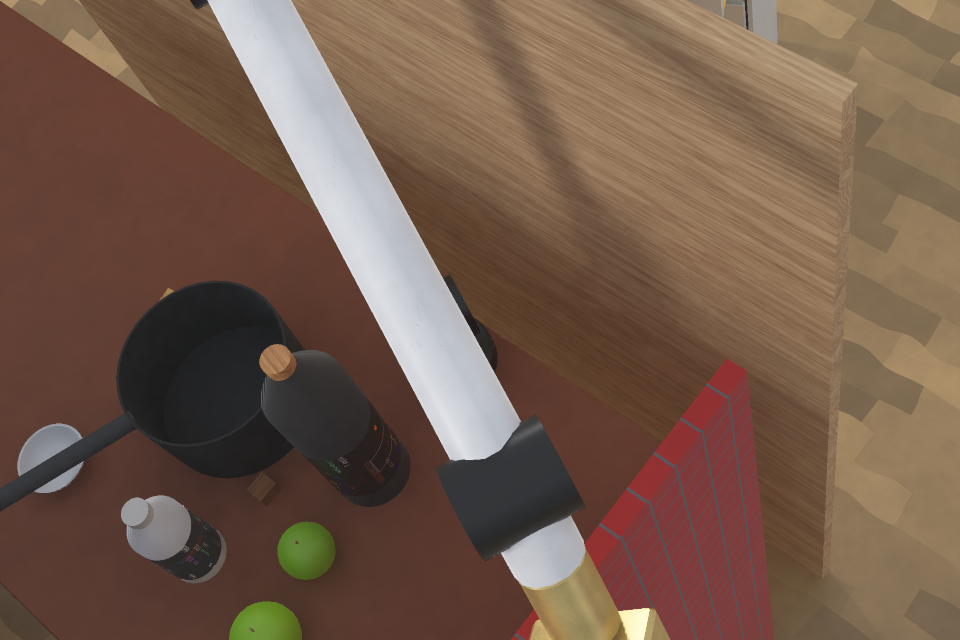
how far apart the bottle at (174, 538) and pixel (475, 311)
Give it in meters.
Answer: Around 0.95m, point to point.
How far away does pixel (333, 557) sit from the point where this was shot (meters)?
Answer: Depth: 1.42m.
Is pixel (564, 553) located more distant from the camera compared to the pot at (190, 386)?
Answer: no
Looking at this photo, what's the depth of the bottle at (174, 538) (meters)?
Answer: Roughly 1.37m.
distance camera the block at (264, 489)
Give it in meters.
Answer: 1.48m.
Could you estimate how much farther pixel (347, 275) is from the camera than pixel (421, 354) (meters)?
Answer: It's 0.69m deeper.
